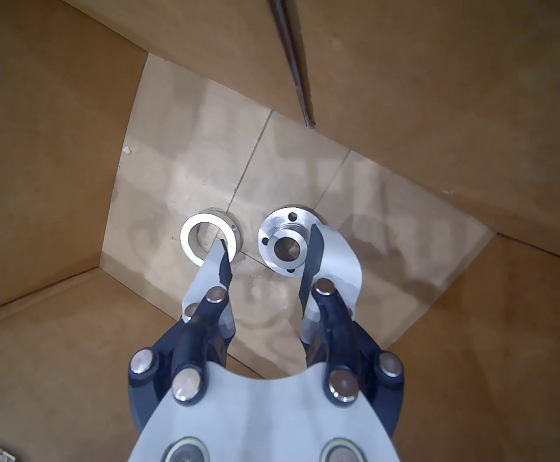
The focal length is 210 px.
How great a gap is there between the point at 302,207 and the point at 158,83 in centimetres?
15.5

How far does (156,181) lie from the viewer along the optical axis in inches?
7.44

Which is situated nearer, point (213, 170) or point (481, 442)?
point (481, 442)

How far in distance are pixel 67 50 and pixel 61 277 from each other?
0.192 meters

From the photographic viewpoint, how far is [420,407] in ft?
0.397

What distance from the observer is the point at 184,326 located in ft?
0.250

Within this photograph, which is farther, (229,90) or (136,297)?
(136,297)

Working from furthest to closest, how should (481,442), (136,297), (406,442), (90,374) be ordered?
(136,297), (90,374), (406,442), (481,442)

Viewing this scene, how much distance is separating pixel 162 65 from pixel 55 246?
0.177 metres

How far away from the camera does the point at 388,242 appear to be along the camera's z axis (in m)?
0.157

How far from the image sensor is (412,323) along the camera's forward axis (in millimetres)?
169

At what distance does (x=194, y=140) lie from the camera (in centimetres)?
17.1

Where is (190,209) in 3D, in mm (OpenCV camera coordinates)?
(-76, -17, 189)

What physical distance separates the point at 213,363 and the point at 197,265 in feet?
0.489

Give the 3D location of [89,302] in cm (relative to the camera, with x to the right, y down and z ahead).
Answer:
(-17.9, 6.9, 19.7)

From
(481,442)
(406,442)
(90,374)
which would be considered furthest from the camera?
(90,374)

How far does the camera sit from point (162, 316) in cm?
22.4

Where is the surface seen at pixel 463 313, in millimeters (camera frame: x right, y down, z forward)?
(119, 52, 128)

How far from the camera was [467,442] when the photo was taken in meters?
0.087

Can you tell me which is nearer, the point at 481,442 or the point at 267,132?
the point at 481,442

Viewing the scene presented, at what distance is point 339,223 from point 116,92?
20.3 cm

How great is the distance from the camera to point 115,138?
17.9 cm

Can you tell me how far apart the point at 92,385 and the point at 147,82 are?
23.8 centimetres
